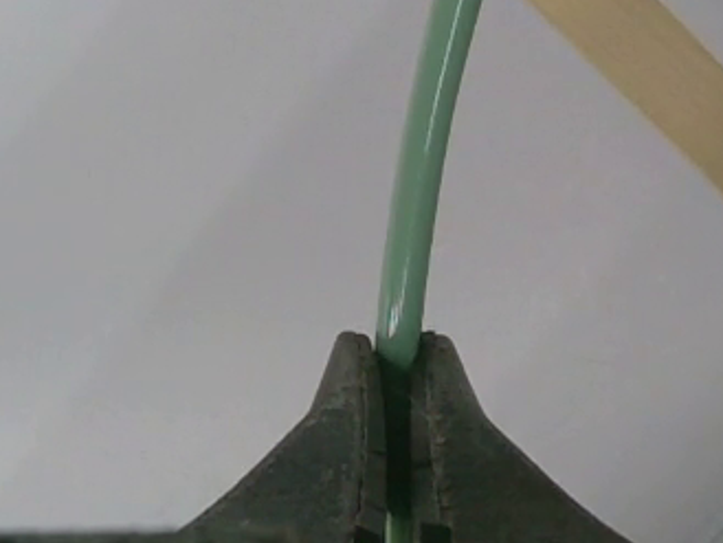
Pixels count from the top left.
[request] Which sits in front relative to the camera, the spot at pixel column 313, row 431 or the spot at pixel column 64, row 508? Format: JSON
[reply] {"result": "spot at pixel column 313, row 431"}
[request] Looking at this photo, is the spot at pixel column 651, row 40 or the spot at pixel column 18, row 289 farther from where the picture was taken? Format: JSON
[reply] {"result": "spot at pixel column 18, row 289"}
[request] What distance separates the spot at pixel column 688, row 258 from the camera (centimetres)? Format: JSON
[reply] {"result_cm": 72.4}
